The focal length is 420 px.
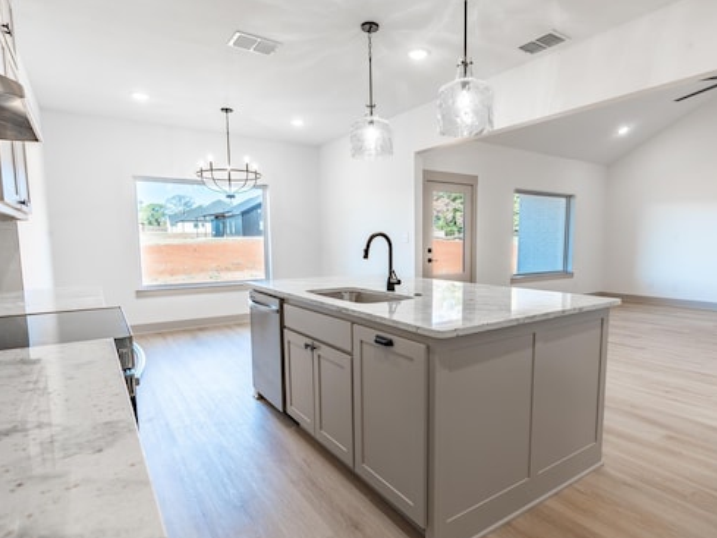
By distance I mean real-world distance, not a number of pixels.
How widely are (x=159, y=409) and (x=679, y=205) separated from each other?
26.9 ft

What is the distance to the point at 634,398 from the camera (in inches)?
121

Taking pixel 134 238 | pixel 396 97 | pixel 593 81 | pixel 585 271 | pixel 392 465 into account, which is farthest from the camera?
pixel 585 271

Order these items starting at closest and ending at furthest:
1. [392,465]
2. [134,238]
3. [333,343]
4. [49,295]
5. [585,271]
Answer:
[392,465]
[333,343]
[49,295]
[134,238]
[585,271]

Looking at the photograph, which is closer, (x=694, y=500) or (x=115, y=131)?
(x=694, y=500)

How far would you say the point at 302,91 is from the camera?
4427 mm

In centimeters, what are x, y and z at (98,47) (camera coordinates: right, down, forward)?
(-202, -172, 350)

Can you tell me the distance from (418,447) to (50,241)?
16.6 feet

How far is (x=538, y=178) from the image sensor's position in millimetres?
6940

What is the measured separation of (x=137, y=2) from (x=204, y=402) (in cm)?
277

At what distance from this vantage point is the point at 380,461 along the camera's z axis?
6.09 ft

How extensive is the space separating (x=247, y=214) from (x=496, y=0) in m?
4.66

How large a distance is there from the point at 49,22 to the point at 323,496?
3610 mm

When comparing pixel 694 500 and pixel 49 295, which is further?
pixel 49 295

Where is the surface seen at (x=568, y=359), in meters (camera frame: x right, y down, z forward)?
(1.02, 0.44, 1.95)

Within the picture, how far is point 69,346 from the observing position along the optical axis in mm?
1330

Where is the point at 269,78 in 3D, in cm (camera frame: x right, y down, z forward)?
(-83, -179, 410)

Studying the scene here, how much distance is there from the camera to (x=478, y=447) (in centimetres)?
167

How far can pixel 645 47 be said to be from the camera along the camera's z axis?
2.92 m

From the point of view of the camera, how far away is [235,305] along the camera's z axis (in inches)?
249

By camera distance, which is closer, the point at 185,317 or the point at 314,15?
the point at 314,15

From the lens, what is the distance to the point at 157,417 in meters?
3.01

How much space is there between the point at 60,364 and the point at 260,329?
1.99 m
